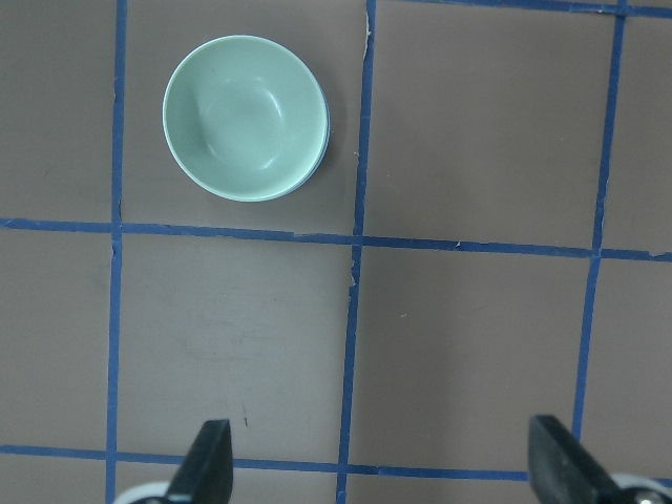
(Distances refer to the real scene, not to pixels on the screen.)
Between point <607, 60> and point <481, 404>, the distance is 14.4 in.
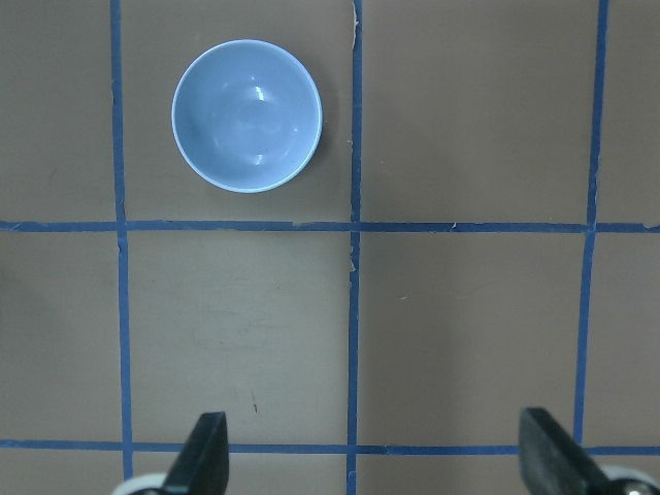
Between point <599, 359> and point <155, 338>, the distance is 18.4 in.
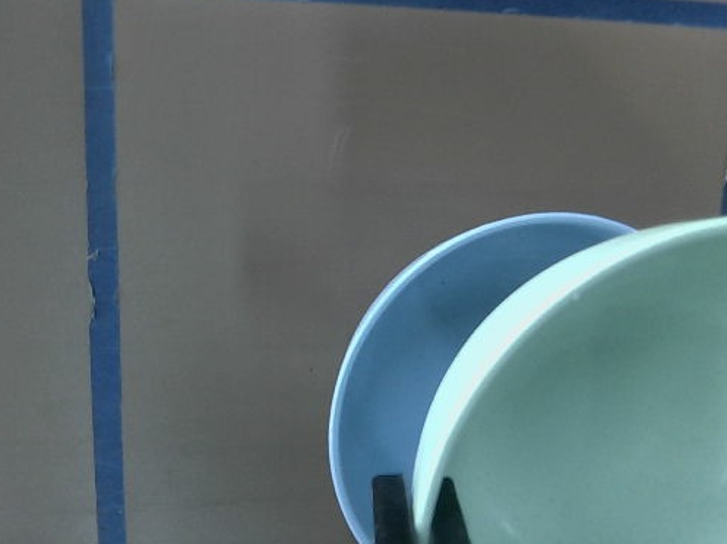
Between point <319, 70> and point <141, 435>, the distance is 5.8 in.
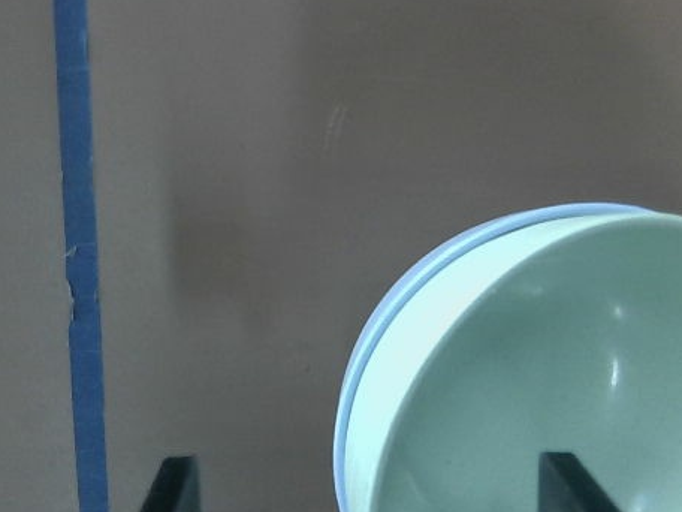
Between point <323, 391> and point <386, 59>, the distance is 4.5 in.
